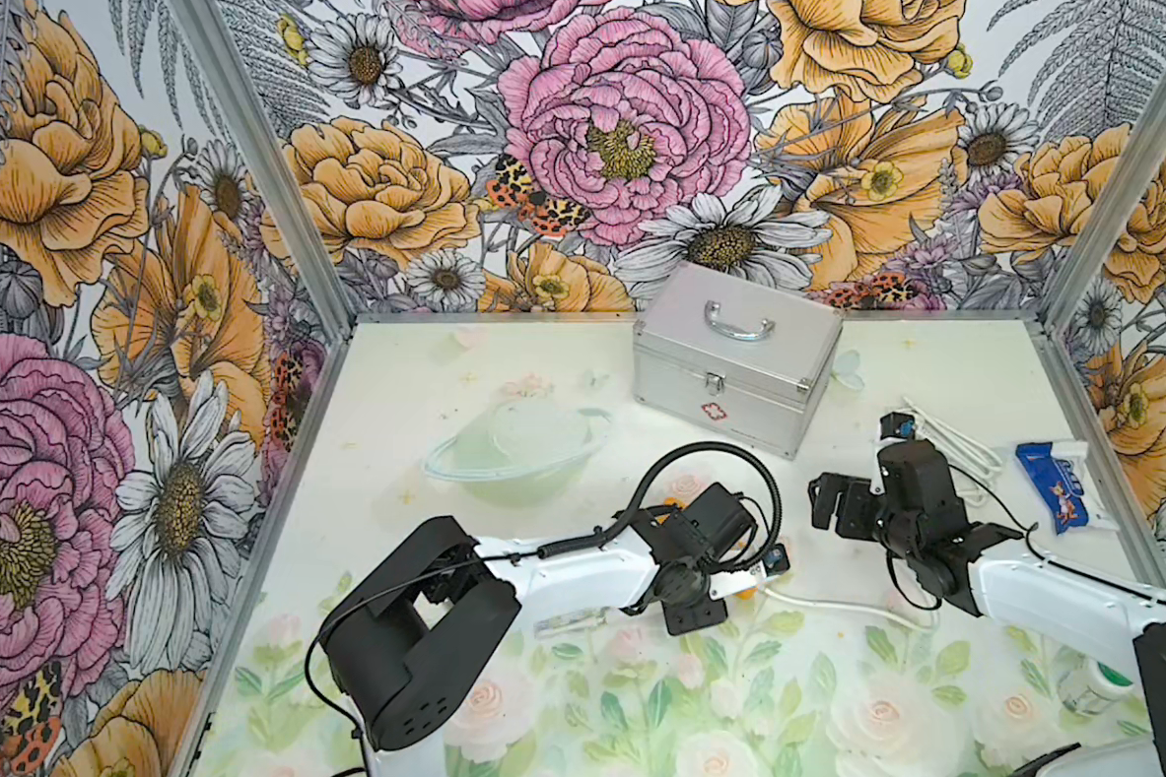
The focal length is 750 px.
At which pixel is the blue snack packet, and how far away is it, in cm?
(1059, 483), 100.0 cm
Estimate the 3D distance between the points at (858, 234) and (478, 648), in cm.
88.8
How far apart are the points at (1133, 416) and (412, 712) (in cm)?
104.5
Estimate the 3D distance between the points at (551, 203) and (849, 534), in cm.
63.4
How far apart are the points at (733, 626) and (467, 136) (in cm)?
73.2
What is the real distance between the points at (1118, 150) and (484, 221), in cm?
91.5
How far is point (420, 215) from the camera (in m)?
1.125
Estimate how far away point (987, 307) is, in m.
1.285
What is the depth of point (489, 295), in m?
1.255
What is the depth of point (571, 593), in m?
0.573
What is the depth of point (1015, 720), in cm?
83.9
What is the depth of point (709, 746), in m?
0.819
